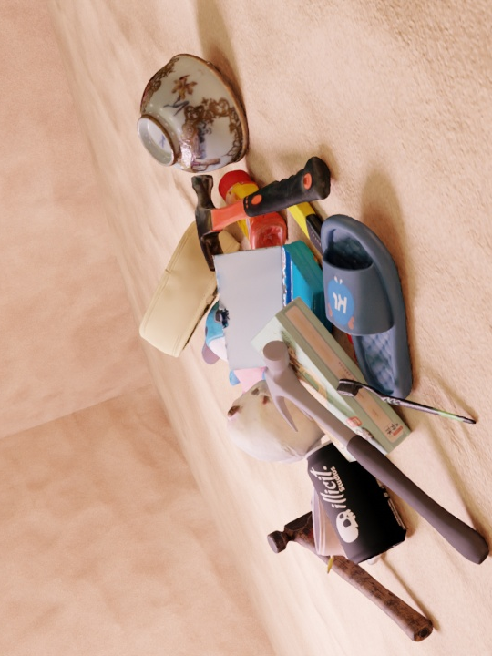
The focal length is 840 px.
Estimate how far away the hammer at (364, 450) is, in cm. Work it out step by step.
Opposite edges: (262, 348), (481, 563)
Actual size parallel to the image plane ≈ 32.5 cm
Apparent size = √((481 − 262)² + (563 − 348)²) = 307 px
Distance from the camera = focal length × actual size ÷ apparent size = 840 × 32.5 ÷ 307 = 88.9 cm
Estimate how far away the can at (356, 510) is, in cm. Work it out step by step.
Opposite edges: (326, 443), (381, 553)
Actual size parallel to the image plane ≈ 15.4 cm
Apparent size = √((381 − 326)² + (553 − 443)²) = 123 px
Distance from the camera = focal length × actual size ÷ apparent size = 840 × 15.4 ÷ 123 = 105.2 cm
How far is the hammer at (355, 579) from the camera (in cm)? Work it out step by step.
Opposite edges: (286, 523), (417, 641)
Actual size parallel to the image plane ≈ 25.1 cm
Apparent size = √((417 − 286)² + (641 − 523)²) = 176 px
Distance from the camera = focal length × actual size ÷ apparent size = 840 × 25.1 ÷ 176 = 119.8 cm
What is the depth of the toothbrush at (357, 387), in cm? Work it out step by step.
Opposite edges: (336, 387), (475, 419)
Actual size parallel to the image plane ≈ 13.8 cm
Apparent size = √((475 − 336)² + (419 − 387)²) = 143 px
Distance from the camera = focal length × actual size ÷ apparent size = 840 × 13.8 ÷ 143 = 81.1 cm
